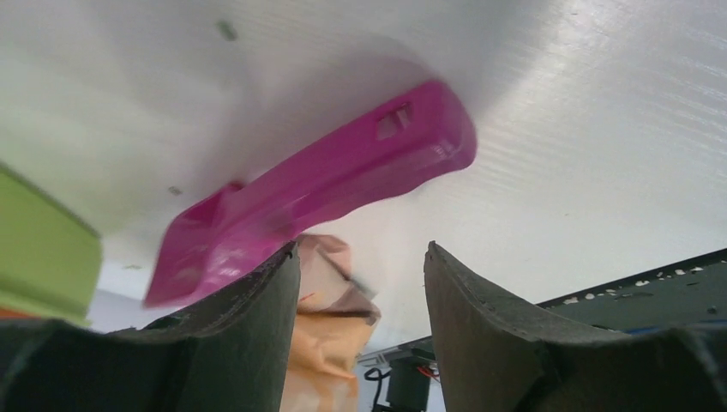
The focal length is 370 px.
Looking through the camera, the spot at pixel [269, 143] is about 0.152 metres away.
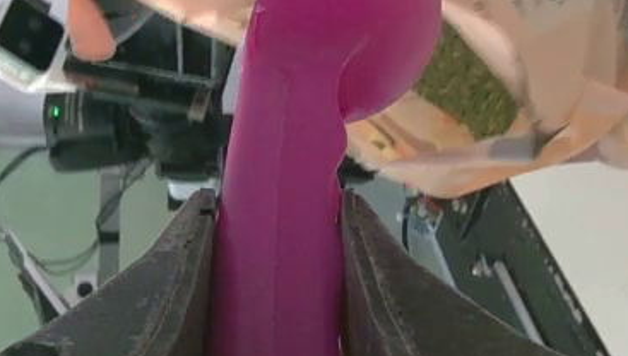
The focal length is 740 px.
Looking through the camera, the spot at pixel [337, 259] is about 0.123 metres away.
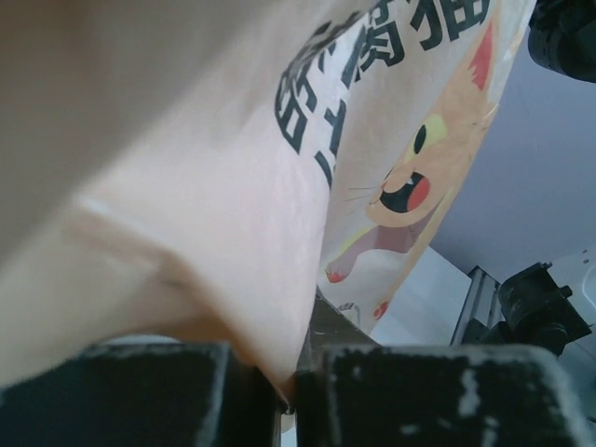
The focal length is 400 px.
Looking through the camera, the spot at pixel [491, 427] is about 0.030 metres away.
